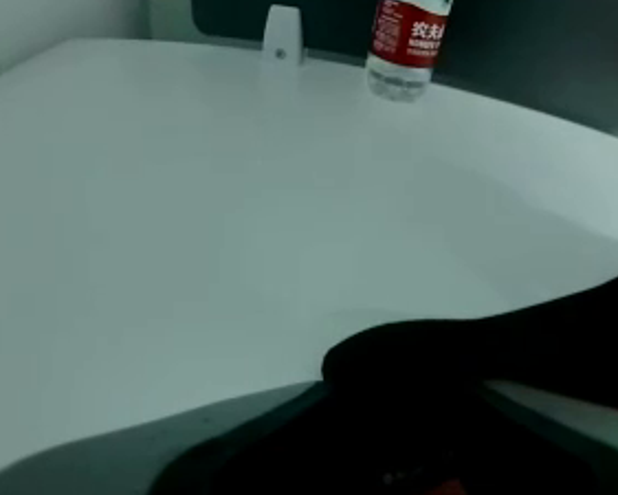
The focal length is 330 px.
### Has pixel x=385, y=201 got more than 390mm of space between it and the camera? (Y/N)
N

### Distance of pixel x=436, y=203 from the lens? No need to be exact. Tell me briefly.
The camera is 190mm from pixel x=436, y=203.

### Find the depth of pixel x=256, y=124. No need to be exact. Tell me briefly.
I'd estimate 239mm.

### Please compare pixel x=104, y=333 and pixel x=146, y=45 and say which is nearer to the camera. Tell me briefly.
Pixel x=104, y=333 is closest.

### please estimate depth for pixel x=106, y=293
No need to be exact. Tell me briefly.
It's about 142mm away.

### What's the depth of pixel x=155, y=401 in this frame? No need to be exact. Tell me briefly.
I'd estimate 115mm.

